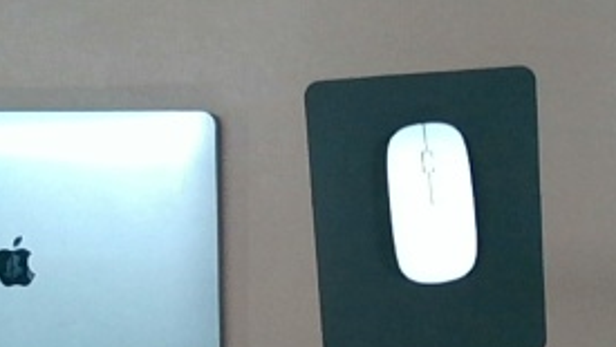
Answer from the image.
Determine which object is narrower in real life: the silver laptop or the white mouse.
The white mouse.
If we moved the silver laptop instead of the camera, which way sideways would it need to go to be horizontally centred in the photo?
Right.
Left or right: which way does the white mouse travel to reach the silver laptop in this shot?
Left.
